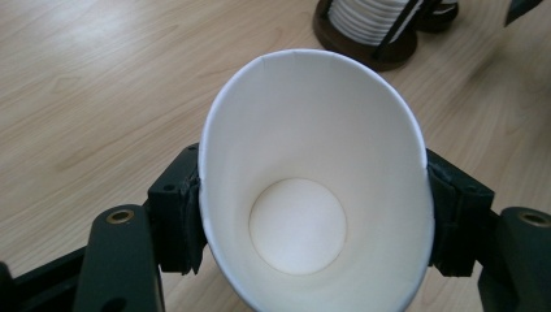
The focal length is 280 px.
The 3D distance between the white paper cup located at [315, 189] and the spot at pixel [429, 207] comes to 7.9 cm.
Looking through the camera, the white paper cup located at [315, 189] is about 15.4 cm away.
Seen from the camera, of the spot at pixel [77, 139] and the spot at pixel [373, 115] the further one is the spot at pixel [77, 139].
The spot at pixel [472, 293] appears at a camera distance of 18.3 cm.
